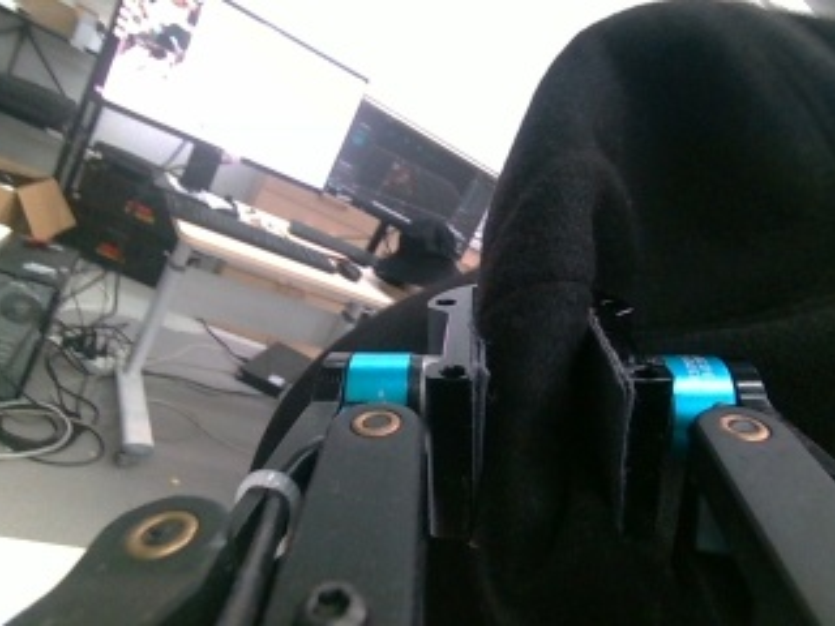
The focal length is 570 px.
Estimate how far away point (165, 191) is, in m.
1.445
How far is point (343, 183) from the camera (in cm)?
181.7
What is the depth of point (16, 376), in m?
1.405
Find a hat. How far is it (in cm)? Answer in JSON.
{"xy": [421, 264], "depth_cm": 164.5}
